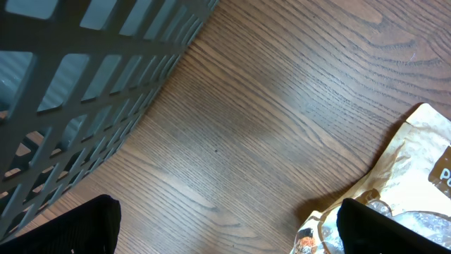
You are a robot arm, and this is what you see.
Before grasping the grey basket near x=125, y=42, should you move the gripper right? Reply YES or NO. NO
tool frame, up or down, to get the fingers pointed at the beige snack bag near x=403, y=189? down
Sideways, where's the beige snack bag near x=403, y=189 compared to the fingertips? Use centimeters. right by 18 cm
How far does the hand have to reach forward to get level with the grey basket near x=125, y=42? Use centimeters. about 4 cm
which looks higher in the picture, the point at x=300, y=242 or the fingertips the fingertips
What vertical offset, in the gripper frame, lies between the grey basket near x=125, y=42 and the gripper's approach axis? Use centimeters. up by 6 cm
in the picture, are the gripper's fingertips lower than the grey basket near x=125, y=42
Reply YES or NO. YES
